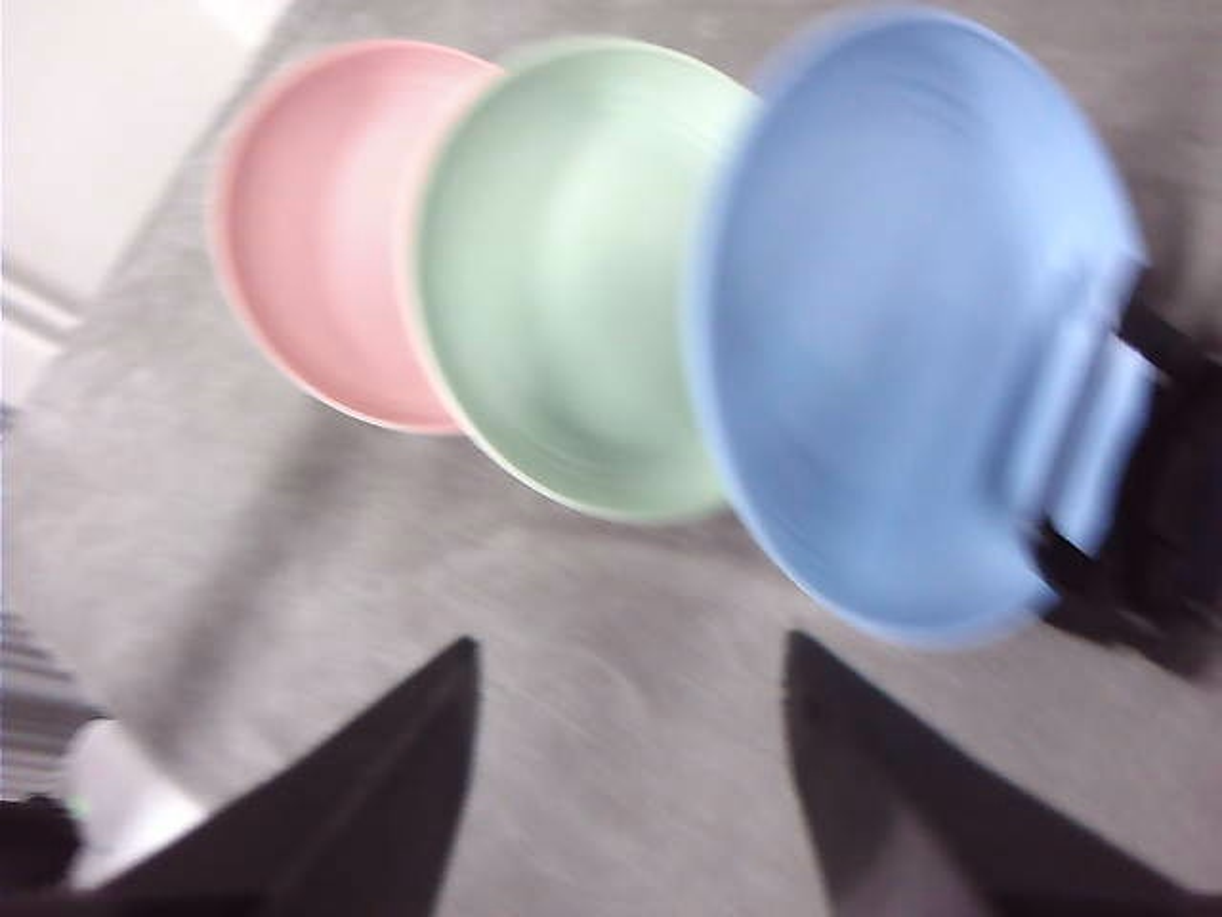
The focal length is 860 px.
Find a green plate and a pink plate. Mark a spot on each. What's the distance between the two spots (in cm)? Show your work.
Green plate: at (569, 182), depth ≈ 36.7 cm
Pink plate: at (325, 163), depth ≈ 44.4 cm
Offset in the image plane ≈ 13.5 cm
Depth offset = 44.4 − 36.7 = 7.7 cm
Straight-line distance = √(offset in the image plane² + depth offset²) = √(13.5² + 7.7²) = 15.5 cm
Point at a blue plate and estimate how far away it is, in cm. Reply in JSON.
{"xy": [919, 258], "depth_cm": 30.0}
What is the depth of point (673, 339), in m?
0.381
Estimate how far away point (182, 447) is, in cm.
62.8
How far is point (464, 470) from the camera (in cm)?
48.8
